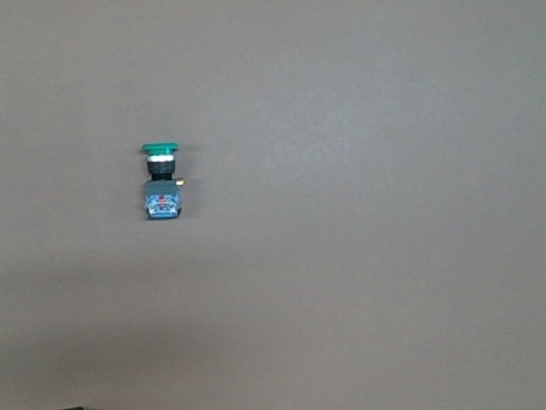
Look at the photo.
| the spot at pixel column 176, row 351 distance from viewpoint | 0.61 meters |
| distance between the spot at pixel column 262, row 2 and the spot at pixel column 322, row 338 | 0.37 meters |
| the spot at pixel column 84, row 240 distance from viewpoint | 0.59 meters |
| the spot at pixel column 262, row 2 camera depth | 0.60 meters |
